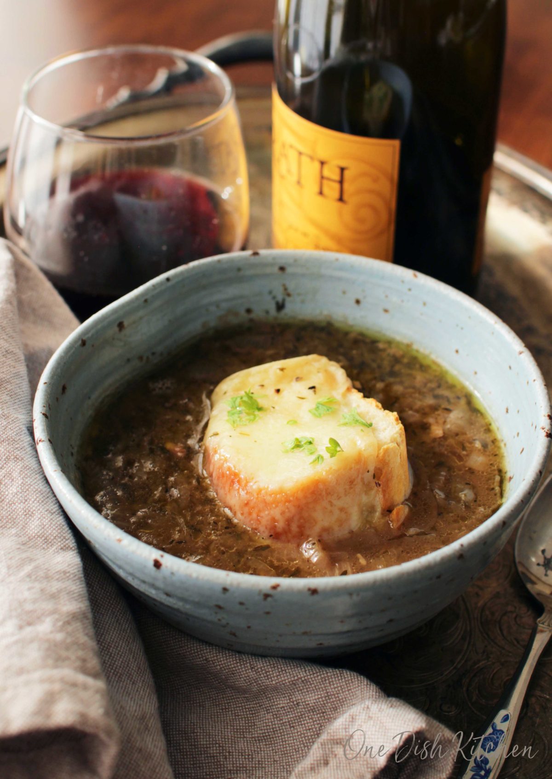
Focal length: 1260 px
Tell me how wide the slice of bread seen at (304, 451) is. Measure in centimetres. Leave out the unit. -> 6.4
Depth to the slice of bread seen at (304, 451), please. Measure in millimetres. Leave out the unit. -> 381
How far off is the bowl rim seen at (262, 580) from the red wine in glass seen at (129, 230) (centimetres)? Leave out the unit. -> 19.2
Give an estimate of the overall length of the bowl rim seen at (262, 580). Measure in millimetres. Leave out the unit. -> 142
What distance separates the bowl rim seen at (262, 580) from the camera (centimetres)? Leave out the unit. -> 32.9
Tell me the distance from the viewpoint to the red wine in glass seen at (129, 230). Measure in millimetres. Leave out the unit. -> 478
